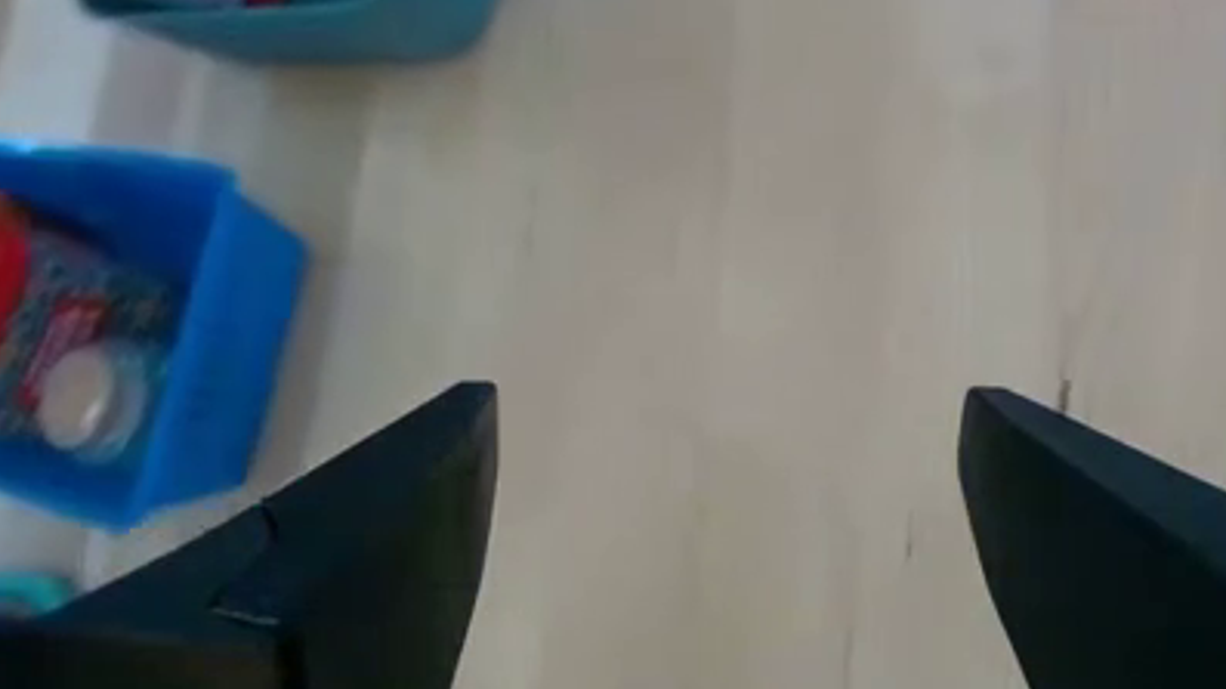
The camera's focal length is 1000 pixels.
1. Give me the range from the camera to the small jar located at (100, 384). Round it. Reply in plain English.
Roughly 0.30 m from the viewpoint.
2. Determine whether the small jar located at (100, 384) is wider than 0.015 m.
yep
